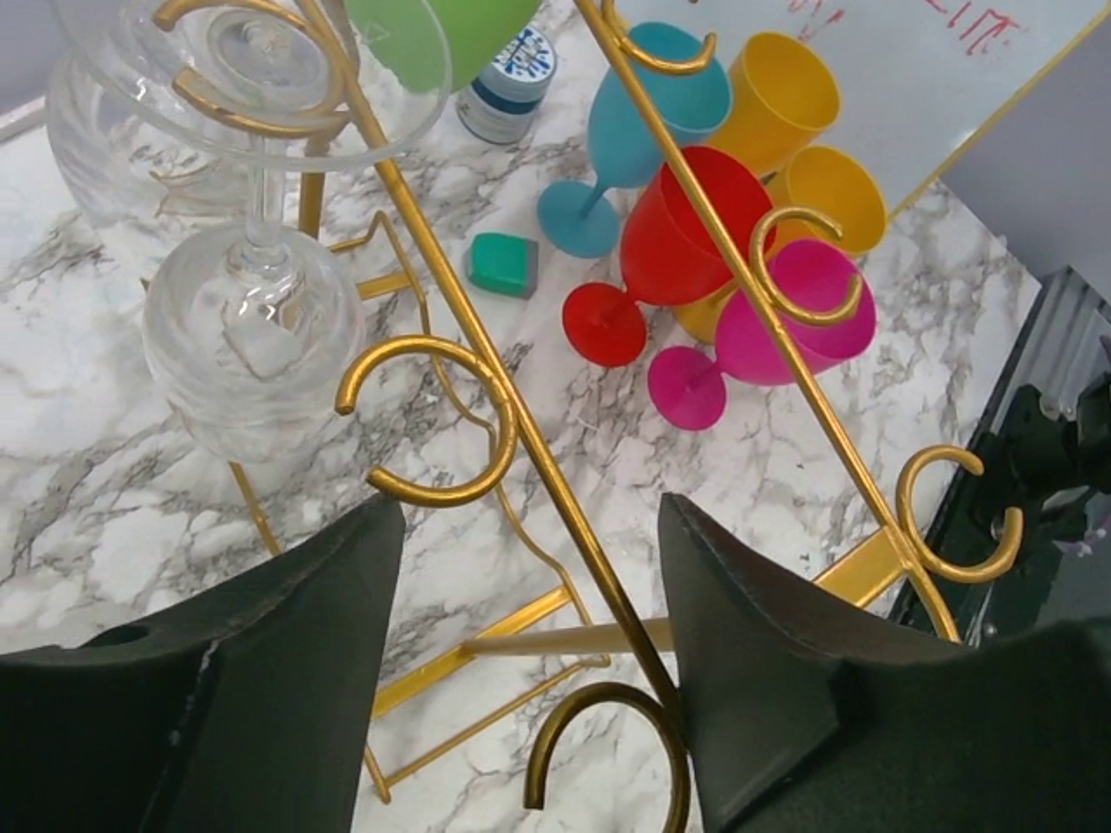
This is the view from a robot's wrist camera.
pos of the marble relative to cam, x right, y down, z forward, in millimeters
[-255, 56, 394]
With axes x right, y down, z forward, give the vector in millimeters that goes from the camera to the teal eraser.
[-43, -124, 516]
